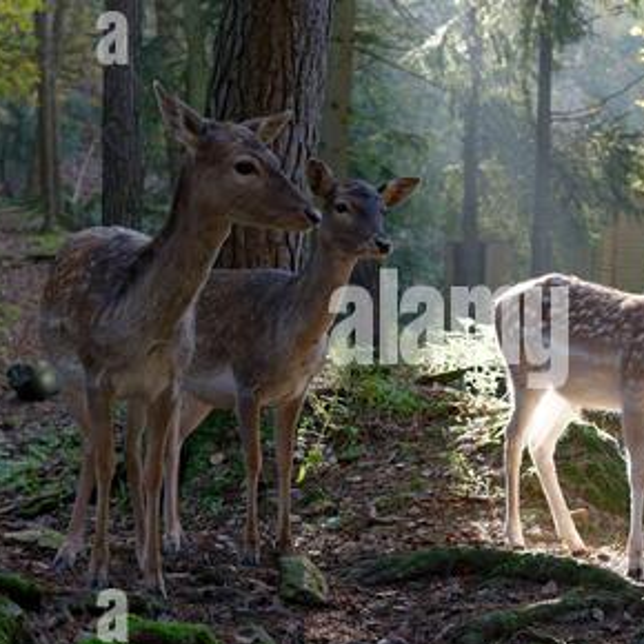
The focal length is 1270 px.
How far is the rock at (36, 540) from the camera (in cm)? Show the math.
Edge pixels: (3, 533), (61, 541)
True size ≈ 36.5 cm
Size in the image = sqrt((61 - 3)^2 + (541 - 533)^2) = 59 px
Depth = focal length * true size / size in the image = 1270 * 36.5 / 59 = 785.7 cm
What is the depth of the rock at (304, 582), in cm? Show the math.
Edge pixels: (279, 584), (328, 584)
True size ≈ 25.8 cm
Size in the image = 328 - 279 = 49 px
Depth = focal length * true size / size in the image = 1270 * 25.8 / 49 = 668.7 cm
